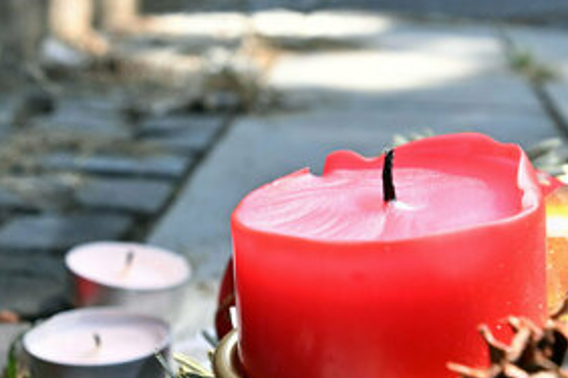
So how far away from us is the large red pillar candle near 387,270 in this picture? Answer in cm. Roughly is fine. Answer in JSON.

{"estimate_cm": 25}

